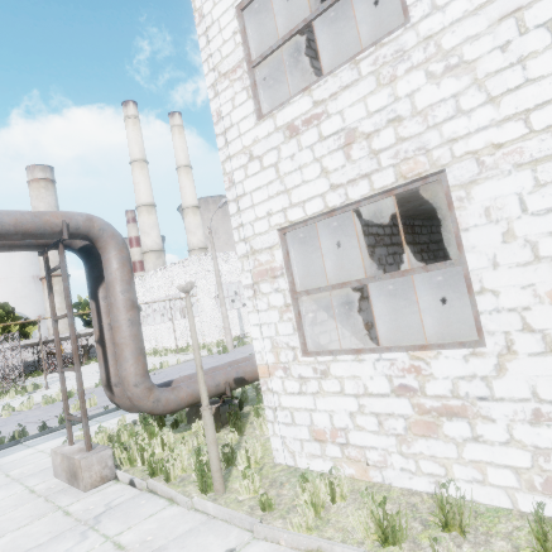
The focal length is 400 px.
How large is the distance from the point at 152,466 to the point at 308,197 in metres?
5.71

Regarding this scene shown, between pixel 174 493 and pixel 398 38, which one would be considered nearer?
pixel 398 38

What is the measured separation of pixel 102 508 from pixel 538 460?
645 centimetres

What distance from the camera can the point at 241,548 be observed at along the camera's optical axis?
491 centimetres

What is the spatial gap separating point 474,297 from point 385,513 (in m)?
2.59

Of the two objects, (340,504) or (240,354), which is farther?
(240,354)

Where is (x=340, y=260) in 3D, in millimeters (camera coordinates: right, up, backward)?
(1482, 359, -9090)

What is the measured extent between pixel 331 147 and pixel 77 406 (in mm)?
15491

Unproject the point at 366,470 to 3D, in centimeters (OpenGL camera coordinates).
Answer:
(131, -276, -583)

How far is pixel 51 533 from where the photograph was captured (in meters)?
6.40

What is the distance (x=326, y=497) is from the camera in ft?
18.6

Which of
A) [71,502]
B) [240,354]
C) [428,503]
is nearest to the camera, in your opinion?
[428,503]

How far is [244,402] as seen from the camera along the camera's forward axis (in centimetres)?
1212

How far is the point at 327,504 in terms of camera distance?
17.9 feet

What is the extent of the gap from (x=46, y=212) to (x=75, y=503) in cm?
533

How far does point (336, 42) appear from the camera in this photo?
10.7 m

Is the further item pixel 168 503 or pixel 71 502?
pixel 71 502

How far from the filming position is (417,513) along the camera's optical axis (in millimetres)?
4805

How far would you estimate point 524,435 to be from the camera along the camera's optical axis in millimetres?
4303

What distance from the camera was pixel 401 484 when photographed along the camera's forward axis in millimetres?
5458

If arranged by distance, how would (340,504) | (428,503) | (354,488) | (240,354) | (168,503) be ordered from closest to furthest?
(428,503), (340,504), (354,488), (168,503), (240,354)

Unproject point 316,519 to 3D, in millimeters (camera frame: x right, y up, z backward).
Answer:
(520, -3027, -5157)

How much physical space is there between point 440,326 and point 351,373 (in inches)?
285
